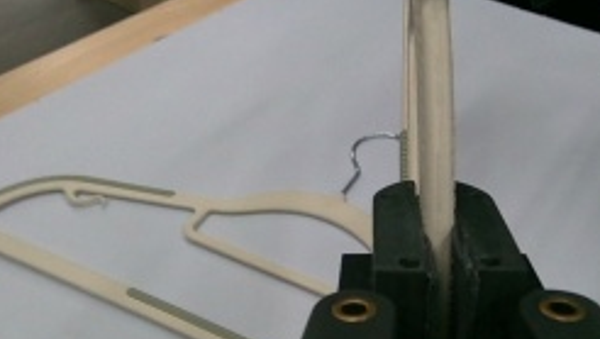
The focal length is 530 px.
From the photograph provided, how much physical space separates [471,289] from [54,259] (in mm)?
316

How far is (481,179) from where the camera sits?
1.190 ft

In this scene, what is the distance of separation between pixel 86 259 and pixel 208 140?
0.123 m

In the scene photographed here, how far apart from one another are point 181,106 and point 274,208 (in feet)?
0.475

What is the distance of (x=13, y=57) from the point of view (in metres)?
1.716

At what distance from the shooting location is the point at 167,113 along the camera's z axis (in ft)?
1.452

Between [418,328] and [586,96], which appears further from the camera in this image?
[586,96]

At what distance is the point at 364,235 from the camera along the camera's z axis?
12.99 inches

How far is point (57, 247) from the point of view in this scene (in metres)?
0.347

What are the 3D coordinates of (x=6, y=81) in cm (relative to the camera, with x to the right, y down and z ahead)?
(-26.5, -7.9, 52.7)

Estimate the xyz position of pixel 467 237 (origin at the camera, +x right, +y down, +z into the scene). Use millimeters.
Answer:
(27, 11, 82)

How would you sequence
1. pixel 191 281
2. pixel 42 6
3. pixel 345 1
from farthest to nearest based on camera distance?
pixel 42 6, pixel 345 1, pixel 191 281

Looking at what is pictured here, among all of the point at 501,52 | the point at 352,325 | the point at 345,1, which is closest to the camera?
the point at 352,325

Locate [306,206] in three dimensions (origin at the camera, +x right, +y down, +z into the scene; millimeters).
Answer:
(5, 24, 353)

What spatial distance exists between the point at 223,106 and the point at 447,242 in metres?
0.375

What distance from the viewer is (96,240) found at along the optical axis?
1.143ft

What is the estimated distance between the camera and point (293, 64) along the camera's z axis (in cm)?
48.5

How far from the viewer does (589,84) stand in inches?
17.24

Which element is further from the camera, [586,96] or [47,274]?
[586,96]

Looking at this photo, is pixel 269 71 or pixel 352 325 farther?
pixel 269 71

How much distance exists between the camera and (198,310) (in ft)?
0.996

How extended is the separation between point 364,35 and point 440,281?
0.460 metres

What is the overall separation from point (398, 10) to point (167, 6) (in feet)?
0.853
